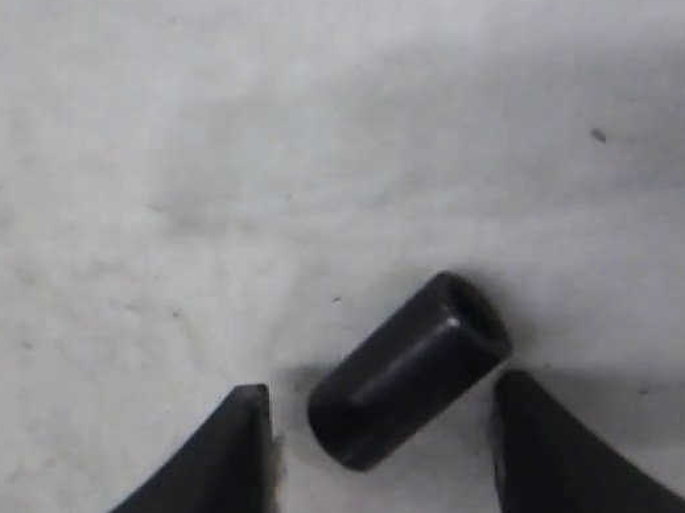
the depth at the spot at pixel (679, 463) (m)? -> 0.110
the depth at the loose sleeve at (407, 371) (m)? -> 0.105
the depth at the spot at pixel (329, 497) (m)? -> 0.129
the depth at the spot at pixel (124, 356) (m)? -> 0.123
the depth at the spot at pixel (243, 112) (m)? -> 0.102
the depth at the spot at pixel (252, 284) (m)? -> 0.114
